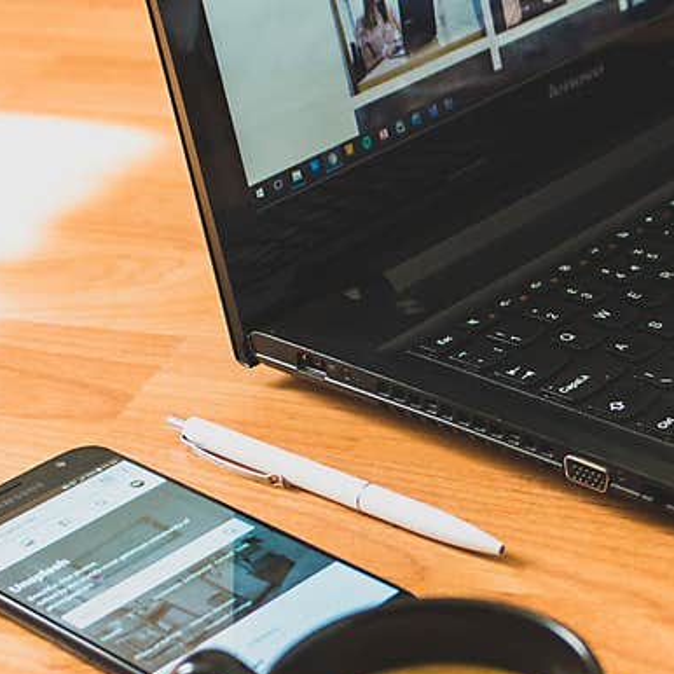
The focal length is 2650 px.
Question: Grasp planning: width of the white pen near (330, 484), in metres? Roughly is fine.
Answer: 0.01

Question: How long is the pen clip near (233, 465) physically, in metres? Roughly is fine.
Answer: 0.04

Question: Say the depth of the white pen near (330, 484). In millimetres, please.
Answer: 965

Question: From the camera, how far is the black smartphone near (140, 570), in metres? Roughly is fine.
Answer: 0.91

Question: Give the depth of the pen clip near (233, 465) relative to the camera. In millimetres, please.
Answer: 985

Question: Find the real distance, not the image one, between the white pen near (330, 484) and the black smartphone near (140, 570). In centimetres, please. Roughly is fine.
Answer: 8

